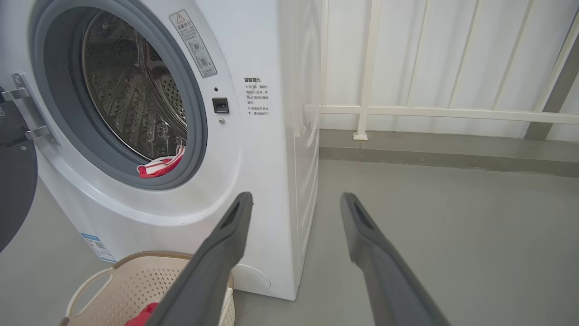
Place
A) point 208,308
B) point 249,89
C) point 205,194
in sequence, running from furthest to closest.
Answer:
1. point 205,194
2. point 249,89
3. point 208,308

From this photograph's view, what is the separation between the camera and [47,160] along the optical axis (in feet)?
1.466

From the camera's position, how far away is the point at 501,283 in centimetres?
53.9

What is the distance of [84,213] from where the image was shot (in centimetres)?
51.8

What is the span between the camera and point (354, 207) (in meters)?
0.096

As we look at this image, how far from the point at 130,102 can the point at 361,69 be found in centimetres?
103.3

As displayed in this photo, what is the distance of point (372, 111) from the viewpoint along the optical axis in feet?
3.812

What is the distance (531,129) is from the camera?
1.081 meters

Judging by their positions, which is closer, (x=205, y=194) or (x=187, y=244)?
(x=205, y=194)

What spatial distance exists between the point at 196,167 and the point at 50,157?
348 millimetres

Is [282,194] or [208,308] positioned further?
[282,194]

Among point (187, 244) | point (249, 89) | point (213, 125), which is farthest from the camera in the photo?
point (187, 244)

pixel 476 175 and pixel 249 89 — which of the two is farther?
pixel 476 175

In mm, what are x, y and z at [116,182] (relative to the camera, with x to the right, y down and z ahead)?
(-362, 6, 460)

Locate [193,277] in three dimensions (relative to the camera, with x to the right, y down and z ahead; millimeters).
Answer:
(-28, 29, 66)

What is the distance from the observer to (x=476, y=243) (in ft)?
2.151

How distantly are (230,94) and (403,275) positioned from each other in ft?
0.993

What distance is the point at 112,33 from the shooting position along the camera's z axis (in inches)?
21.91

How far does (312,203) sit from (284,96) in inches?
19.29

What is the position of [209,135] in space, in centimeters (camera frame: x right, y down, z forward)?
(-12.3, -7.0, 34.7)

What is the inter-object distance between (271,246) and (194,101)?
0.928 feet

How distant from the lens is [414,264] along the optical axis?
60.7cm

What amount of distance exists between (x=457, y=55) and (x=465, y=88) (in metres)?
0.163
